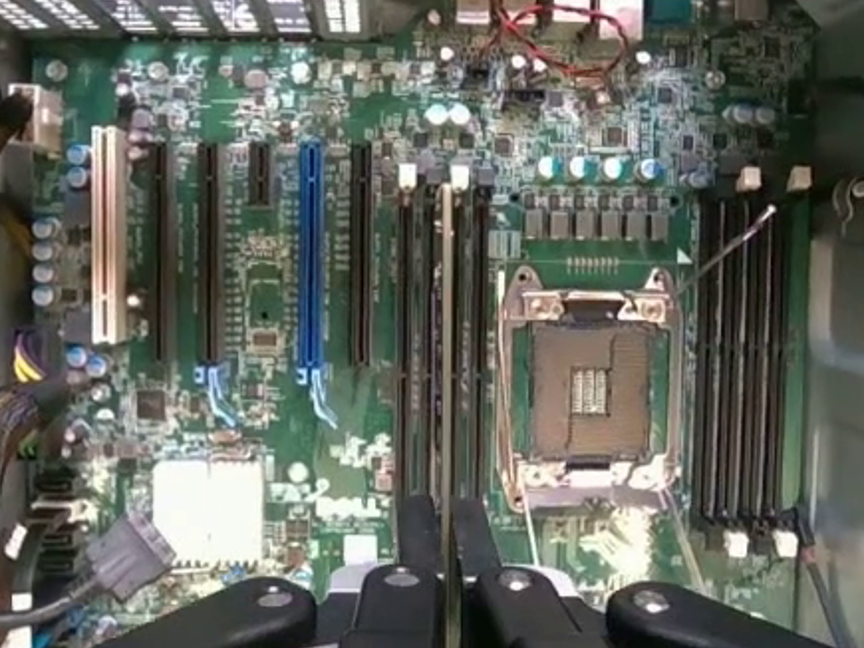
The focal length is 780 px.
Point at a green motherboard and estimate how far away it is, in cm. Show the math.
Location: (229, 418)
Edges: (37, 312), (696, 308)
Span in pixels = sqrt((696 - 37)^2 + (312 - 308)^2) = 659 px
Physical span ≈ 27.2 cm
Depth = focal length * physical span / span in pixels = 780 * 27.2 / 659 = 32.2 cm
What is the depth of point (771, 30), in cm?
32.0
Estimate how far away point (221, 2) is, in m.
0.277
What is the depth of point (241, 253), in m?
0.321
